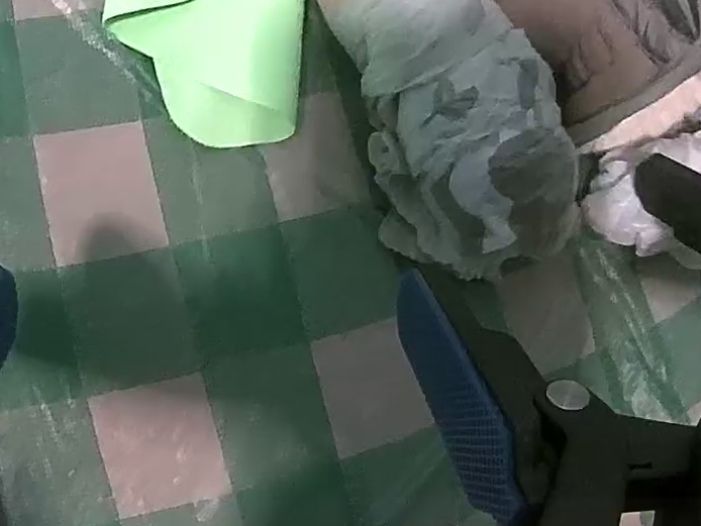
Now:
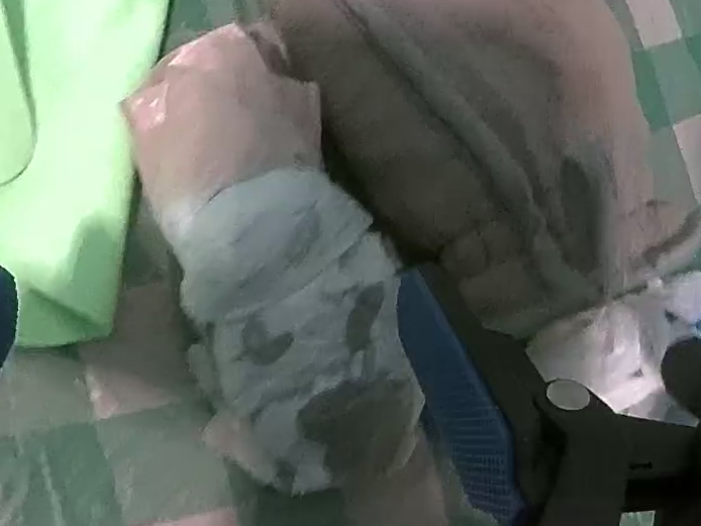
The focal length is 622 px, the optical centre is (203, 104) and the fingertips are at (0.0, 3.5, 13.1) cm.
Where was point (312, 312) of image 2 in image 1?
[489, 71]
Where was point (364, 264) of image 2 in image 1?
[517, 46]
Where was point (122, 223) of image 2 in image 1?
[298, 34]
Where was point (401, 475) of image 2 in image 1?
[556, 264]
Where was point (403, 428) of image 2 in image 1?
[567, 194]
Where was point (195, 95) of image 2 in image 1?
out of view
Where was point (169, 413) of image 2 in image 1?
[346, 213]
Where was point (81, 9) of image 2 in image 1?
out of view
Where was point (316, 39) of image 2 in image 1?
out of view
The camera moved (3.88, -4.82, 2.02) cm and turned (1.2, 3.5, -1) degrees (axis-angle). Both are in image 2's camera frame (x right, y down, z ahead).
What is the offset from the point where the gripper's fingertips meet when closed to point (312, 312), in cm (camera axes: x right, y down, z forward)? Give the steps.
Same point in image 1: (489, 71)
Lens distortion: large, but it has little effect on this depth
With the camera's turn undone = (489, 71) rotated by (-1.2, -3.5, 1) degrees = (444, 89)
Disparity in y = 89 - 312 = -223 px
Pixels from centre = 89 - 104 = -15 px
Depth = (focal length * move down - pixels from centre * move ahead) / disparity = (622 * (-4.82) - (-15) * 2.02) / (-223) = (-2998.04 - (-30.3)) / (-223) = -2967.74 / (-223) = 13.3 cm
Right of the camera ~ 2.5 cm
Down from the camera ~ 4.7 cm
From the fingertips = (right, down, depth) - fingertips = (2.5, 4.7, 13.3) - (0.0, 3.5, 13.1) = (2.5, 1.2, 0.2) cm
Between the fingers? maybe
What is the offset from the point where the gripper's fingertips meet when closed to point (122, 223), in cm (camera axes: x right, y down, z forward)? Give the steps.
Same point in image 1: (298, 34)
Lens distortion: small
With the camera's turn undone = (298, 34) rotated by (-1.2, -3.5, 1) degrees = (260, 49)
Disparity in y = 49 - 223 = -174 px
Pixels from centre = 49 - 104 = -55 px
Depth = (focal length * move down - pixels from centre * move ahead) / disparity = (622 * (-4.82) - (-55) * 2.02) / (-174) = (-2998.04 - (-111.1)) / (-174) = -2886.94 / (-174) = 16.6 cm
Right of the camera = (x - centre x) * depth / focal length = (122 - 203) * 16.6 / 622 = -2.2 cm
Down from the camera = (y - centre y) * depth / focal length = (223 - 104) * 16.6 / 622 = 3.2 cm
From the fingertips = (right, down, depth) - fingertips = (-2.2, 3.2, 16.6) - (0.0, 3.5, 13.1) = (-2.2, -0.3, 3.5) cm
Between the fingers? no
